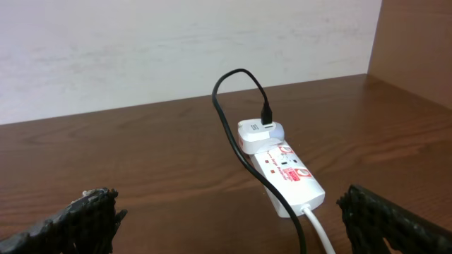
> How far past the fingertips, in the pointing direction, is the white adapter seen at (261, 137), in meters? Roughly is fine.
Approximately 0.23m.
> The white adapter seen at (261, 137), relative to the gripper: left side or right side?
Right.
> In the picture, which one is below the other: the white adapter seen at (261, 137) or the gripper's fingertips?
The gripper's fingertips.
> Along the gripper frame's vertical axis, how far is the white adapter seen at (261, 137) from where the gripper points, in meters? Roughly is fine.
Down: 0.08m.
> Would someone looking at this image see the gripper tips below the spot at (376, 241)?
No.
